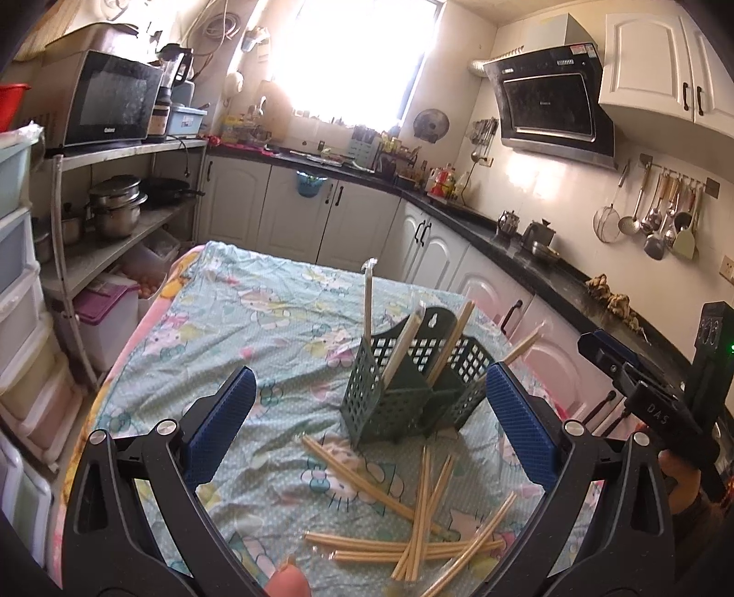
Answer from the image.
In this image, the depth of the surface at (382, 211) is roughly 173 centimetres.
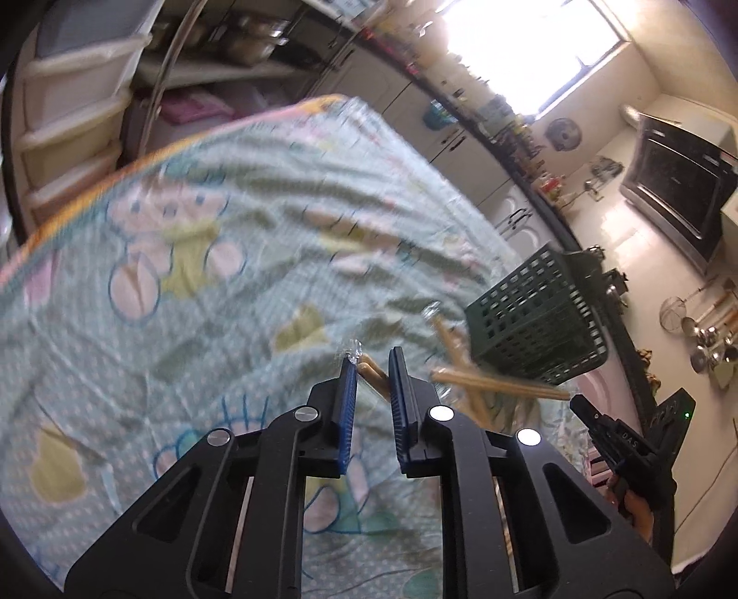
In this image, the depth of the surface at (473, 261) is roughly 39 centimetres.
